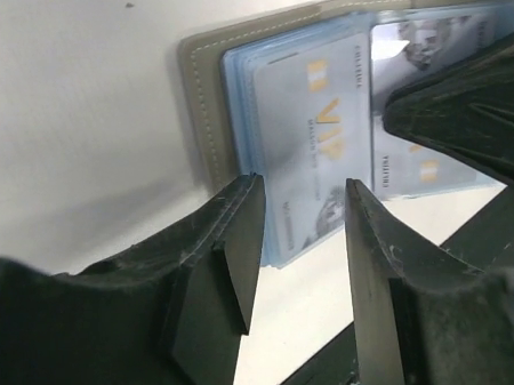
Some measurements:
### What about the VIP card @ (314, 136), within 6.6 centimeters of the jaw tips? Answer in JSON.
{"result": true}

